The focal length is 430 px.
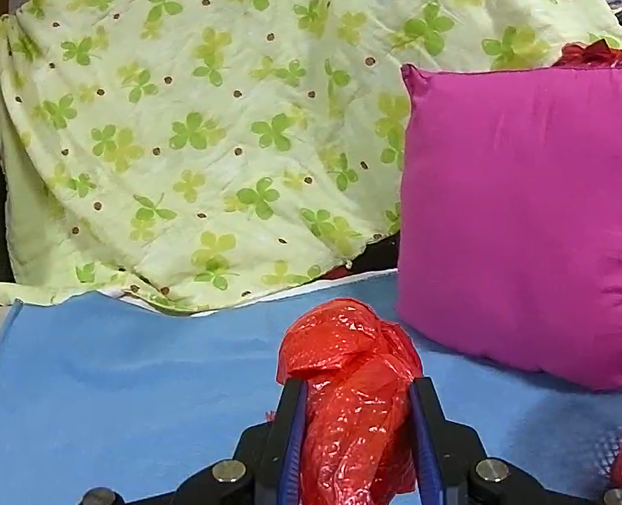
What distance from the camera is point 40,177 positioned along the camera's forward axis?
3.058ft

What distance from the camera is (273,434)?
0.092 m

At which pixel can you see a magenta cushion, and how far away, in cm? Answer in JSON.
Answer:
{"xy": [543, 212], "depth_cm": 38.8}

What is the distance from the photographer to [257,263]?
36.03 inches

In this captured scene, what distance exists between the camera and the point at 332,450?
0.101 m

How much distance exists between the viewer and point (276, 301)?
2.628 feet

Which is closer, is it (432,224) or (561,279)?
(561,279)

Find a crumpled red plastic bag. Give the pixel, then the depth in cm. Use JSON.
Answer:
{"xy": [358, 450], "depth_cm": 10.0}

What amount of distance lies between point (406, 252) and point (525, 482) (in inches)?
20.01

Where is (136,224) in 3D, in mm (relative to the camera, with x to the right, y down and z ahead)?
(-380, -63, 879)

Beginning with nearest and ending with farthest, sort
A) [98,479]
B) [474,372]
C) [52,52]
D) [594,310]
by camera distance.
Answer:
[594,310] < [98,479] < [474,372] < [52,52]

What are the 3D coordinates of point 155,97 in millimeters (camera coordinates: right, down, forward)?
(-382, -377, 951)

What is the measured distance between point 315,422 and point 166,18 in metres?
1.094

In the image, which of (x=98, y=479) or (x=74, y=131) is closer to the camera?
(x=98, y=479)

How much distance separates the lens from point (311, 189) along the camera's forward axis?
3.238 feet

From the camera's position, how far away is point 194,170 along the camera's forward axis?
3.227 feet

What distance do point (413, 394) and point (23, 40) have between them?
4.141 feet

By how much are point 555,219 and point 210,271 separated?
2.289ft

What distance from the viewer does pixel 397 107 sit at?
0.774m

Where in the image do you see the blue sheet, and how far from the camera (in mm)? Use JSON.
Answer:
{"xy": [130, 380], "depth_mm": 571}
